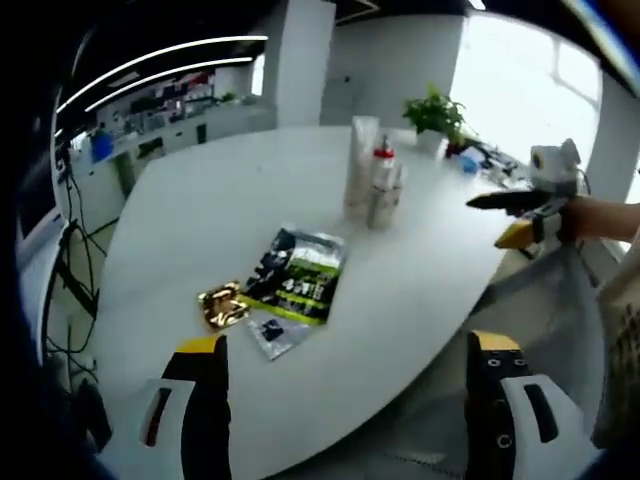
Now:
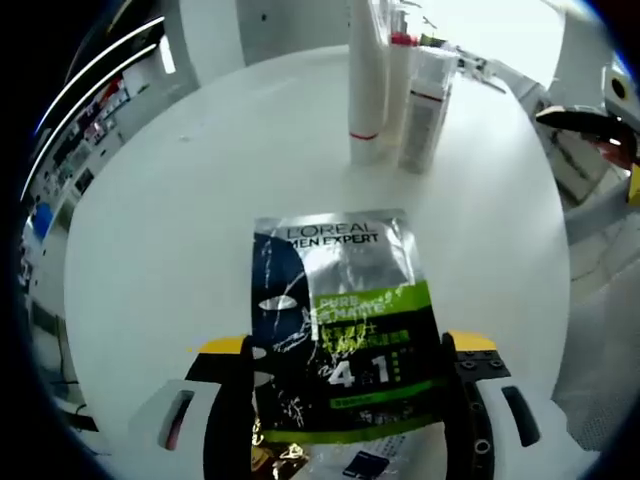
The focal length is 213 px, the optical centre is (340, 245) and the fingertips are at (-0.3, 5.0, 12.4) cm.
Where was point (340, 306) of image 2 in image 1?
[301, 263]
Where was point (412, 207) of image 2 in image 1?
[357, 243]
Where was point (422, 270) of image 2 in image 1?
[344, 266]
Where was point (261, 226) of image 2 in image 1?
[285, 227]
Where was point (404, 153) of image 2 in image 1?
[368, 217]
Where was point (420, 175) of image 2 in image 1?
[373, 230]
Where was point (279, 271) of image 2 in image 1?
[284, 244]
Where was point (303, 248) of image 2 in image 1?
[298, 240]
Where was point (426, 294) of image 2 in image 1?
[340, 274]
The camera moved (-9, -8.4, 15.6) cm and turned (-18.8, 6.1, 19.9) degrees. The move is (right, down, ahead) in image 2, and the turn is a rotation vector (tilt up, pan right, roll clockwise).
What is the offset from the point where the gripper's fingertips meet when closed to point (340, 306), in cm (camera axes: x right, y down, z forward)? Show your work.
Match in image 1: (301, 263)
Lens distortion: small
With the camera's turn undone = (301, 263) rotated by (18.8, -6.1, -19.9) degrees = (273, 210)
Shift in y = 210 - 306 = -96 px
Pixels from centre = 210 - 245 = -35 px
Depth = (focal length * move down - pixels from centre * move ahead) / shift = (213 * (-8.4) - (-35) * 15.6) / (-96) = (-1789.2 - (-546)) / (-96) = -1243.2 / (-96) = 13.0 cm
Right of the camera = (x - centre x) * depth / focal length = (340 - 340) * 13.0 / 213 = 0.0 cm
Down from the camera = (y - centre y) * depth / focal length = (306 - 245) * 13.0 / 213 = 3.7 cm
From the fingertips = (right, down, depth) - fingertips = (0.0, 3.7, 13.0) - (-0.3, 5.0, 12.4) = (0.3, -1.3, 0.6) cm
Between the fingers? maybe
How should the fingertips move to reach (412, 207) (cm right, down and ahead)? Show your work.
Match in image 1: (357, 243)
Lens distortion: small
With the camera's turn undone = (357, 243) rotated by (18.8, -6.1, -19.9) degrees = (320, 170)
Shift in x = 320 - 412 = -92 px
Pixels from centre = 320 - 340 = -20 px
Depth = (focal length * move right - pixels from centre * move ahead) / shift = (213 * (-9) - (-20) * 15.6) / (-92) = (-1917 - (-312)) / (-92) = -1605 / (-92) = 17.4 cm
Right of the camera ~ 6.2 cm
Down from the camera ~ -3.3 cm
From the fingertips = (right, down, depth) - fingertips = (6.2, -3.3, 17.4) - (-0.3, 5.0, 12.4) = (6.5, -8.3, 5.0) cm
Between the fingers? no
